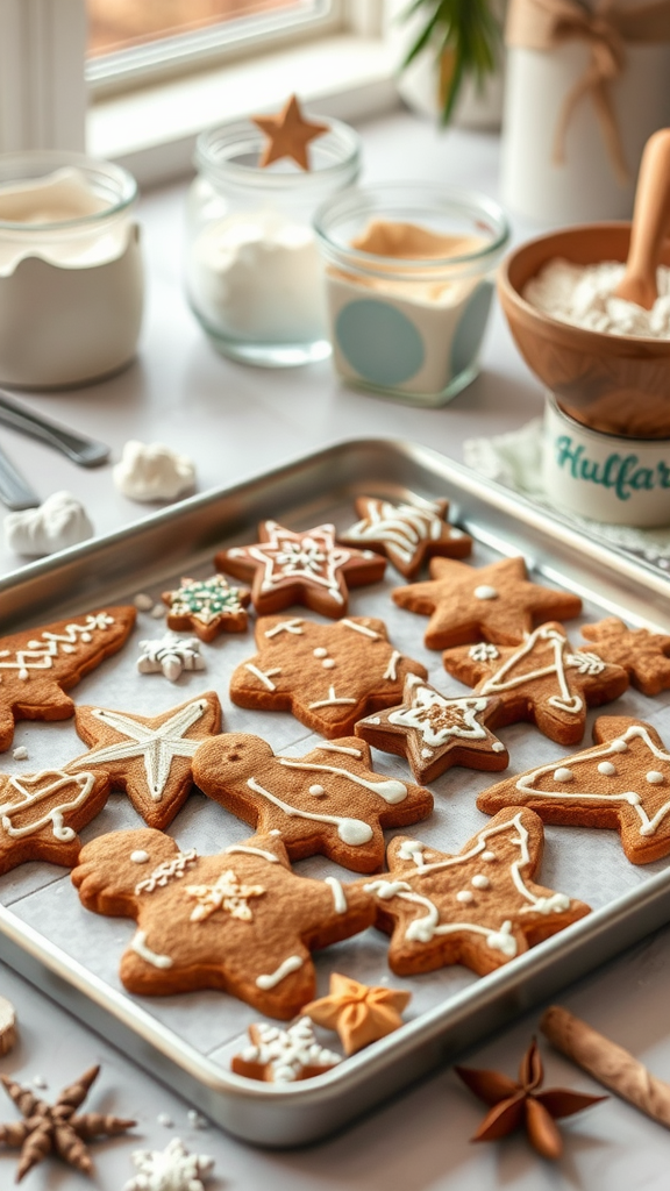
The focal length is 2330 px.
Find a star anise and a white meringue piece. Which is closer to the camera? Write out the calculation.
Star anise: at (524, 1103), depth: about 72.7 cm
White meringue piece: at (152, 472), depth: about 97.0 cm
Depths: 72.7 < 97.0
Closer: star anise
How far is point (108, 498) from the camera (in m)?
0.978
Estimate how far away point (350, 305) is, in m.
1.013
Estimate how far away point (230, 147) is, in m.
1.084
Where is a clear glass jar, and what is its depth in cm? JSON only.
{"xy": [262, 244], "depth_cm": 103.0}
